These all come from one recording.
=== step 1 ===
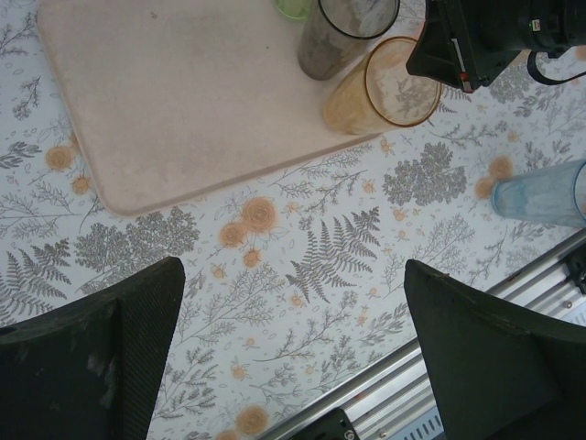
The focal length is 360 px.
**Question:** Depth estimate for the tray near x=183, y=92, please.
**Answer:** Approximately 44.0 cm.

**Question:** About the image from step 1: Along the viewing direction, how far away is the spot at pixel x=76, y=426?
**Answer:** It's 7.9 cm away.

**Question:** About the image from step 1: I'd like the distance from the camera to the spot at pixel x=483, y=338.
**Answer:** 8.5 cm from the camera.

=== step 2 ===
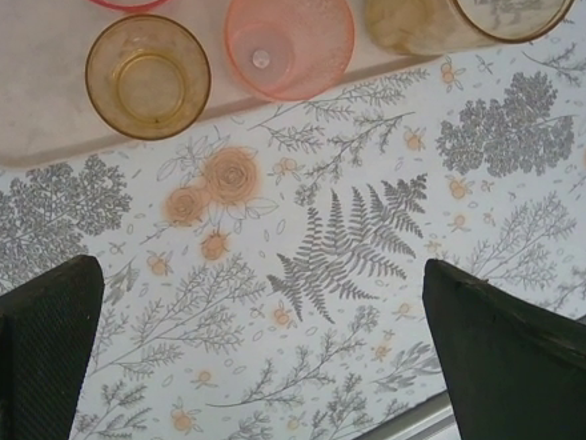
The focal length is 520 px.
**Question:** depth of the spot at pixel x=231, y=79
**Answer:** Around 38.6 cm.

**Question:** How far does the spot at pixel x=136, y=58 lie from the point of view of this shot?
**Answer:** 36.5 cm, roughly.

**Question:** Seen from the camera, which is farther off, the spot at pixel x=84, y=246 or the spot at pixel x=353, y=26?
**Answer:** The spot at pixel x=84, y=246, I'd say.

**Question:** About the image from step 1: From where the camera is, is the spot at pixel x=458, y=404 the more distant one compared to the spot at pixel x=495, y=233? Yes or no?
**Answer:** No

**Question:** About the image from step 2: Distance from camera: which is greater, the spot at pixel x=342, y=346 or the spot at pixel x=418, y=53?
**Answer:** My answer is the spot at pixel x=342, y=346.

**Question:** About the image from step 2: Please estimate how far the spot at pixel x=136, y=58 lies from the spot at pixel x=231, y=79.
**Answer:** ~7.0 cm

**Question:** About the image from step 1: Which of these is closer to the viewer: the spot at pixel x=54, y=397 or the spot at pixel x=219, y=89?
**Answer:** Going with the spot at pixel x=54, y=397.

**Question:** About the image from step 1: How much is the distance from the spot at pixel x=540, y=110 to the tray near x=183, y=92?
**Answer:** Estimated: 52.3 cm.

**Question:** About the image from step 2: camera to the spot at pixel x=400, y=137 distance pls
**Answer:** Somewhere near 43.2 cm.

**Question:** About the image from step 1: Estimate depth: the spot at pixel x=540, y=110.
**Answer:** It's 54.2 cm away.

